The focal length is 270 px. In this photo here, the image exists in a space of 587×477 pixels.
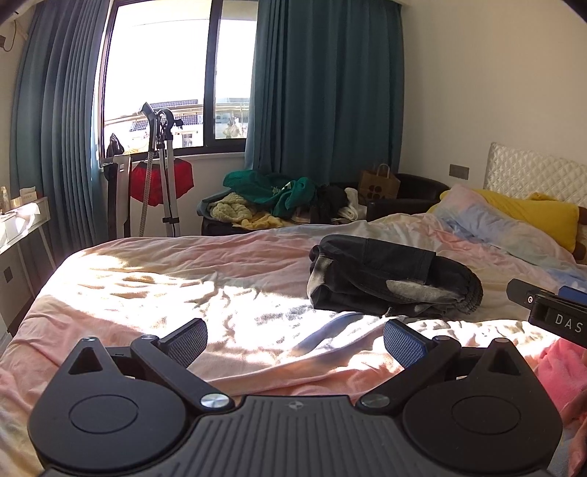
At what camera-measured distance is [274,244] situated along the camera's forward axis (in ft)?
2.612

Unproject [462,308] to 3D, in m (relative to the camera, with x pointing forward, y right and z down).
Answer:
(0.475, 0.330, 0.107)

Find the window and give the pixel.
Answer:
(161, 73)

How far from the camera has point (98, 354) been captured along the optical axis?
0.069 meters

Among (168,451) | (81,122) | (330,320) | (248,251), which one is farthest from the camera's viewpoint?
(81,122)

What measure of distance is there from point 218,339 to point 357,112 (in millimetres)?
1996

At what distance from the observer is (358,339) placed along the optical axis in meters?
0.425

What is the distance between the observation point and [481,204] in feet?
3.423

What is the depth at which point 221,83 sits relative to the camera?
168.9 centimetres

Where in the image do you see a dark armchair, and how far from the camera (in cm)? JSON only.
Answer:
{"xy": [414, 186], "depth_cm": 186.4}

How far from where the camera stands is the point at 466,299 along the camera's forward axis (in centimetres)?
46.6

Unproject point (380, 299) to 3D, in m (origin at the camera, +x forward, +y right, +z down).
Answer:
(0.522, 0.163, 0.090)

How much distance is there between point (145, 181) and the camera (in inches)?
46.22

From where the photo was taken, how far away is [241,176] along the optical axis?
5.499ft

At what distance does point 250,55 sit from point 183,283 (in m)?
1.908

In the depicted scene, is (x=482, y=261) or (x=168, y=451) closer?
(x=168, y=451)

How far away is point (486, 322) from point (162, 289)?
0.694 meters

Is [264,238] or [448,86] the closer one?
[264,238]

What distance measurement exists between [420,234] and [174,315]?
84.3cm
